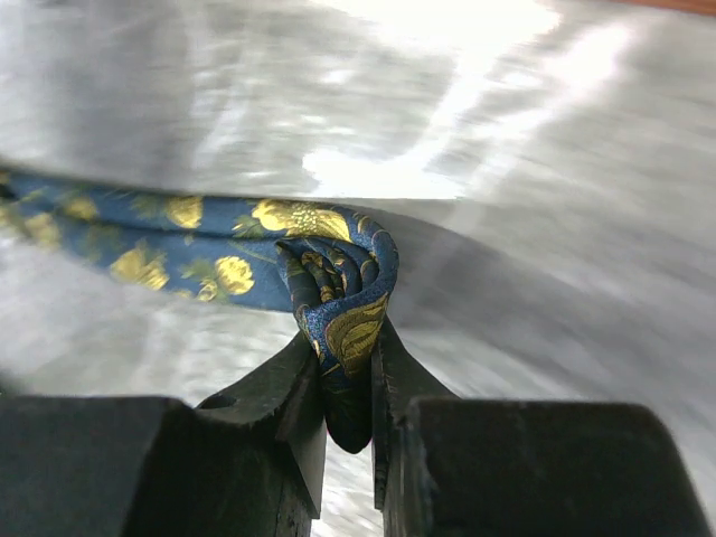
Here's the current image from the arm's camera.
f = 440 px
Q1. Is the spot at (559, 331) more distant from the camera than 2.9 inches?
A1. Yes

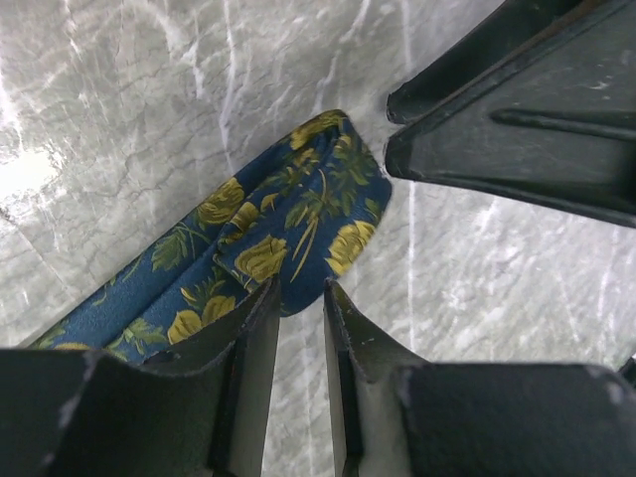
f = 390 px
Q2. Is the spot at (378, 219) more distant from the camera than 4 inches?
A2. Yes

